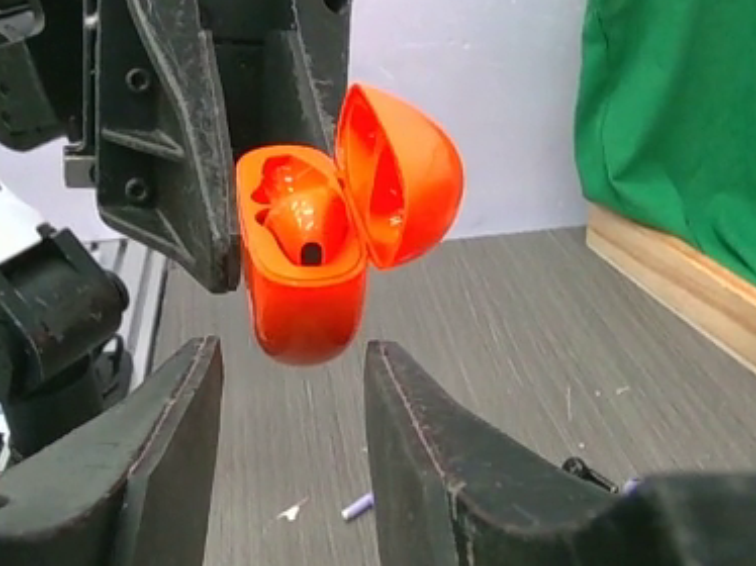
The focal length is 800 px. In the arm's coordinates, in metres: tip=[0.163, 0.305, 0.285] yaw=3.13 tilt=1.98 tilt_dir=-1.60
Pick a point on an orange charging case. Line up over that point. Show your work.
Orange charging case: pixel (320, 215)
Spot straight below the gripper: (290, 354)
Gap right in the picture ≈ 0.007 m
Gap up in the picture ≈ 0.001 m
Picture right, in the arm's axes = (cos(yaw), sin(yaw)) = (cos(3.13), sin(3.13)) = (-1.000, 0.012)
Picture up, in the arm's axes = (-sin(yaw), cos(yaw)) = (-0.012, -1.000)
Move = gap right × picture right + gap up × picture up = 0.007 × (-1.000, 0.012) + 0.001 × (-0.012, -1.000) = (-0.007, -0.001) m
Target = tip + move = (0.163, 0.305) + (-0.007, -0.001) = (0.156, 0.304) m
Distance to move = √((-0.007)² + (-0.001)²) = 0.007 m
Lined up before moving (within 0.02 m)? 0.007 < 0.02, so yes
